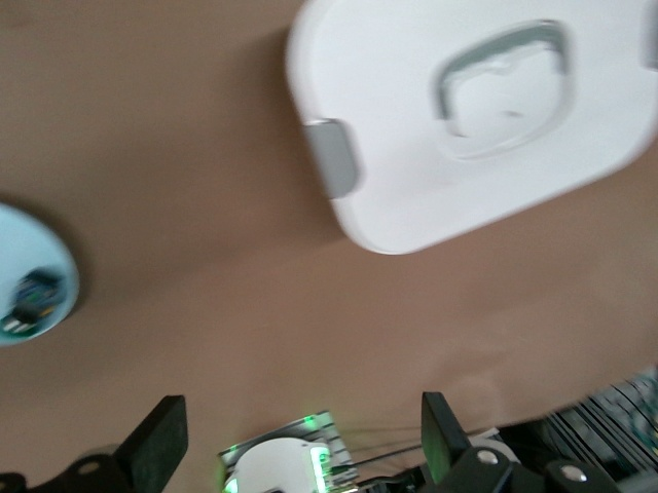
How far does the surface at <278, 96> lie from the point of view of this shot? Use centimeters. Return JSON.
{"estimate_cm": 44.2}
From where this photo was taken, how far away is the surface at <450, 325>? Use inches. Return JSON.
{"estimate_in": 26.0}
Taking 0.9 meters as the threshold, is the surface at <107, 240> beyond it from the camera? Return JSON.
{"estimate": false}
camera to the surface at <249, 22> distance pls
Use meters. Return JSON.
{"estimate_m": 0.404}
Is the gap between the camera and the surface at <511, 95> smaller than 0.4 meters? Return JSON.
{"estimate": true}
